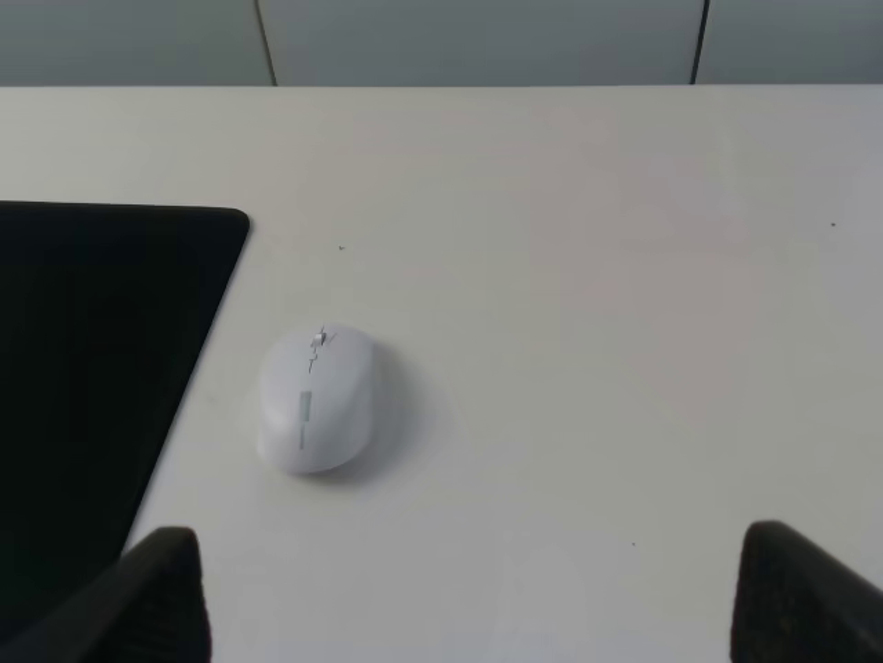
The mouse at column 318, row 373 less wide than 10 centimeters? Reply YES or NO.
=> YES
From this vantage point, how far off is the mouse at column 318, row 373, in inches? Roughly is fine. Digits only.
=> 16
